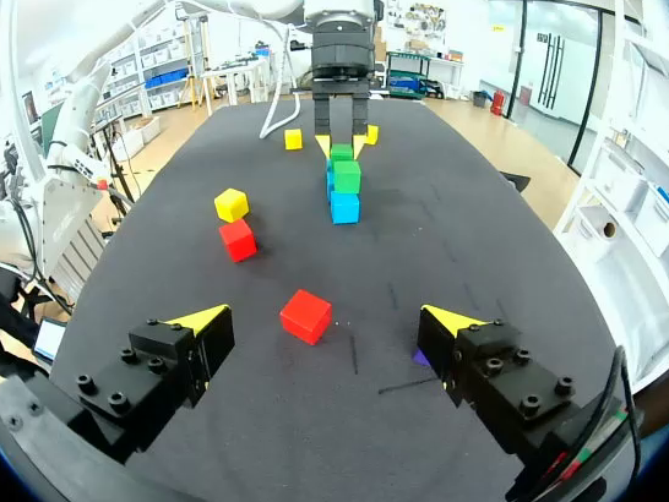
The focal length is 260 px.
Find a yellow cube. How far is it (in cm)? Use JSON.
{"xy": [233, 202], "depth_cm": 29.9}
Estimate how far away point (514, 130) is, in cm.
304.2
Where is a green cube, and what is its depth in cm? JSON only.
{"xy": [347, 173], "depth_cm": 29.5}
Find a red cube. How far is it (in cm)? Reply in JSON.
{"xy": [238, 239], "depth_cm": 25.2}
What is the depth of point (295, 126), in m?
0.572
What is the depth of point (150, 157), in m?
2.236
